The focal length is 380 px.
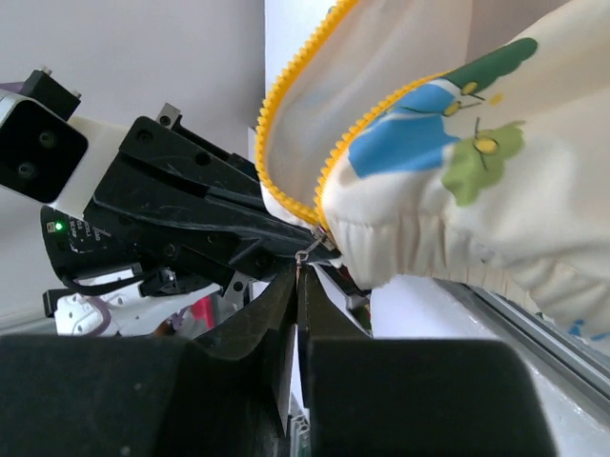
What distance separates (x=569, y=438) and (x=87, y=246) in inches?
11.11

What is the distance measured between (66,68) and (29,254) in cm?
29.1

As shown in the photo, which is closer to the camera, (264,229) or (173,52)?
(264,229)

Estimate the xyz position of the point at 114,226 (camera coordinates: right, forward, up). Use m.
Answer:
(-0.103, 0.193, 0.000)

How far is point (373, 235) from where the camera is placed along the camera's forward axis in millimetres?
133

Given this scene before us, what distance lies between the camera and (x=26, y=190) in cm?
17.8

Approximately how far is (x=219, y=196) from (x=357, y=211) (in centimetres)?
8.1

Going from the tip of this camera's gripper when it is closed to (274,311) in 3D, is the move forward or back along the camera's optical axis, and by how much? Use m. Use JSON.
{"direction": "back", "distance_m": 0.054}

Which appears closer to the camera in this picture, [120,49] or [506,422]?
[506,422]

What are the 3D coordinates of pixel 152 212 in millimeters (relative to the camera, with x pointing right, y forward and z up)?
(-79, 182, 6)

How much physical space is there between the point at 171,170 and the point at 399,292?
10.53 inches

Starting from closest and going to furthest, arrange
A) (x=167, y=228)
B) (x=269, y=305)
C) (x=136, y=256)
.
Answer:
1. (x=269, y=305)
2. (x=167, y=228)
3. (x=136, y=256)

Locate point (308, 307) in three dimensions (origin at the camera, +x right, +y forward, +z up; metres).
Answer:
(-0.001, 0.098, -0.022)

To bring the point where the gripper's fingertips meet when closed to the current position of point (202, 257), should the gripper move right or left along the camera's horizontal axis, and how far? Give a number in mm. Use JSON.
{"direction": "left", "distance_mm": 56}

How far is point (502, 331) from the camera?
10.95 inches

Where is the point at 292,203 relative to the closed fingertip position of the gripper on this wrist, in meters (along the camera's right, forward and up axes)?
(-0.003, 0.000, 0.028)

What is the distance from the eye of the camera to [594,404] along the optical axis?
20.9 centimetres

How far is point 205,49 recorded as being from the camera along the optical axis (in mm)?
575

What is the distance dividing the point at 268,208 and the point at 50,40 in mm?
518

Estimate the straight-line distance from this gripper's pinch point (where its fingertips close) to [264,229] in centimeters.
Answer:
3.3

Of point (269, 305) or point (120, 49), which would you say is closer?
point (269, 305)

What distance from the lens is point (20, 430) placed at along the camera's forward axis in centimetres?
2.9

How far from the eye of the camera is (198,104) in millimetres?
613

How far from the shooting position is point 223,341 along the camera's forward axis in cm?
7.5

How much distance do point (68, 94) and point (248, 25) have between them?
47.0 cm

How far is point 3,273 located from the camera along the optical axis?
1.884 feet

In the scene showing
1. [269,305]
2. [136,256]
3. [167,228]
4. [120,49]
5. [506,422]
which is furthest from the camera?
[120,49]
